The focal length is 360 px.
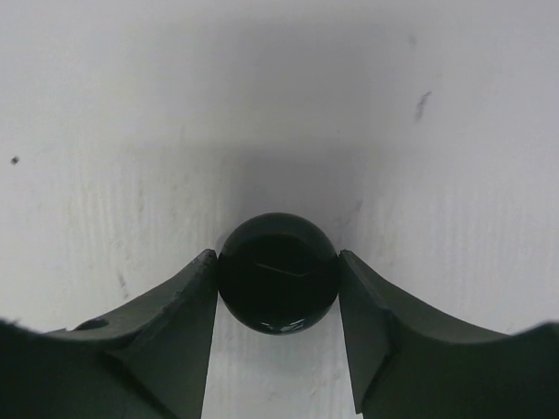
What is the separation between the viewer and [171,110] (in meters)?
0.151

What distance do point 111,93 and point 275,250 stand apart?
0.097 metres

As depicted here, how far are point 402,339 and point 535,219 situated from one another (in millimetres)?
113

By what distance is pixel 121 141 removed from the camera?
15.4cm

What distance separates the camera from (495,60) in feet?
0.456

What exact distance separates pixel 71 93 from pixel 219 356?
0.436ft

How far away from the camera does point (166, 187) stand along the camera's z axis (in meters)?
0.155

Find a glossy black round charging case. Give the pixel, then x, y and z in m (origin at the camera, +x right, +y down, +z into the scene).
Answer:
(278, 286), at (0.000, 0.029, 0.132)

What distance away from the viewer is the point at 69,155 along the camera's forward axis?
0.156 meters

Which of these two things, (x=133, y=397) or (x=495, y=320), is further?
(x=495, y=320)

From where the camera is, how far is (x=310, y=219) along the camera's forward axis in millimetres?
152

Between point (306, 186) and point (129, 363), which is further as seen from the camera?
point (306, 186)

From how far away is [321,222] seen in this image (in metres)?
0.152

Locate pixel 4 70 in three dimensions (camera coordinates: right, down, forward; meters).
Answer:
(-0.118, -0.059, 0.154)

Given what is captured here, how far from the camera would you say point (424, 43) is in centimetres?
14.0

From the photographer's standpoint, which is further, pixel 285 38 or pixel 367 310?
pixel 285 38

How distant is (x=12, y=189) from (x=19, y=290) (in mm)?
47

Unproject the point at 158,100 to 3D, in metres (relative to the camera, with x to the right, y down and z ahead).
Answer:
(-0.051, -0.046, 0.150)
